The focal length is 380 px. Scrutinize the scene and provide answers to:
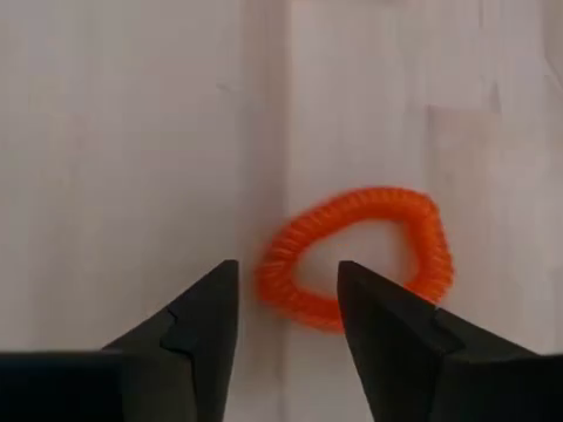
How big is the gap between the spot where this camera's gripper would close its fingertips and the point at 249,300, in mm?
14

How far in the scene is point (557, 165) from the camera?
0.132 meters

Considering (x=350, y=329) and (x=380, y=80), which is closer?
(x=350, y=329)

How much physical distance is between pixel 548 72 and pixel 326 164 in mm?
85

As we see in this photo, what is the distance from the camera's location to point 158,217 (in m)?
0.107

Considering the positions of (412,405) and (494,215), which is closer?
(412,405)

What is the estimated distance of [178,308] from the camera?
0.074 m

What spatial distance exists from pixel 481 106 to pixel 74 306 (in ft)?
0.459

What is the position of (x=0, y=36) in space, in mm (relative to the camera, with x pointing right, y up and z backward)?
(-80, 50, -102)

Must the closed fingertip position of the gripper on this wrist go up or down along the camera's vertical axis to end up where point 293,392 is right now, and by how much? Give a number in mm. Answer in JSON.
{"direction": "down", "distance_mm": 33}

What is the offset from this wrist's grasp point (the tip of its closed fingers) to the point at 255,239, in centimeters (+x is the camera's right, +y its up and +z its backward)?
(-1.1, 1.2, -0.2)

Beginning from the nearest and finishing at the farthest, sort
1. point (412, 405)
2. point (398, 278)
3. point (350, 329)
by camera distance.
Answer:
point (412, 405), point (350, 329), point (398, 278)

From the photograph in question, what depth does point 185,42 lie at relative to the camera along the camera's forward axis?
112 mm

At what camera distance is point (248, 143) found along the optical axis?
11.3cm

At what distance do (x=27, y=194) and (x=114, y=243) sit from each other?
0.028 m

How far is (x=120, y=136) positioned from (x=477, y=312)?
12.2 cm

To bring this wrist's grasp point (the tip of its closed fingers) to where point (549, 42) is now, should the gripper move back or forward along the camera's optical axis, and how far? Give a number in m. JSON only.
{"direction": "forward", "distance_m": 0.025}

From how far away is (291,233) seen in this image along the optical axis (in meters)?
0.110

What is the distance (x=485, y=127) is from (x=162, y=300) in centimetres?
11.6

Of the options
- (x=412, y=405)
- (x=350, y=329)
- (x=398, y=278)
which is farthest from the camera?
(x=398, y=278)

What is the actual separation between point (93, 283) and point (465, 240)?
0.372 ft

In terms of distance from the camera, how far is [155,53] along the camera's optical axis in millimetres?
110

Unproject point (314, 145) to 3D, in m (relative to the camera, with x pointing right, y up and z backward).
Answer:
(0.010, 0.020, -0.117)

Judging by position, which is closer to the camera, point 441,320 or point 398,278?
point 441,320

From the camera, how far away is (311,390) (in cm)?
11.2

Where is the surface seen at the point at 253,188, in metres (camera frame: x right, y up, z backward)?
(-0.008, 0.007, -0.113)

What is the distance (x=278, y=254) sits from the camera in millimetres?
109
